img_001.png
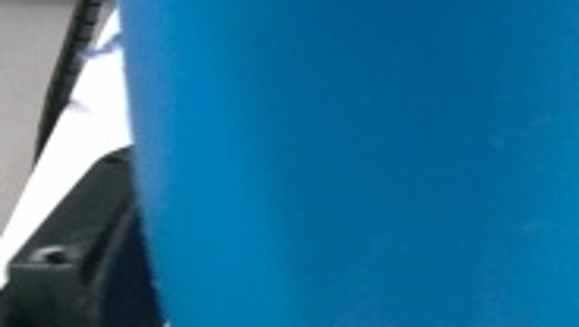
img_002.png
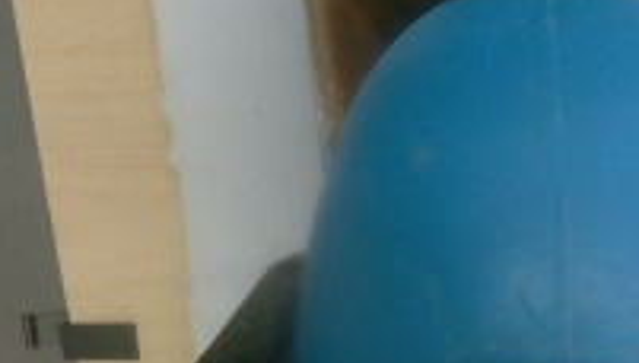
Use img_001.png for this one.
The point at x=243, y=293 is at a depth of 2.7 inches.
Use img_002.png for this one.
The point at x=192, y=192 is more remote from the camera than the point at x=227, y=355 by 11.2 inches.
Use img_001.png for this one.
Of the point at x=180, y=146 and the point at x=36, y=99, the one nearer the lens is the point at x=180, y=146.
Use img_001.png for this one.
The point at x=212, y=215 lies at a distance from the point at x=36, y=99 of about 64.4 inches.
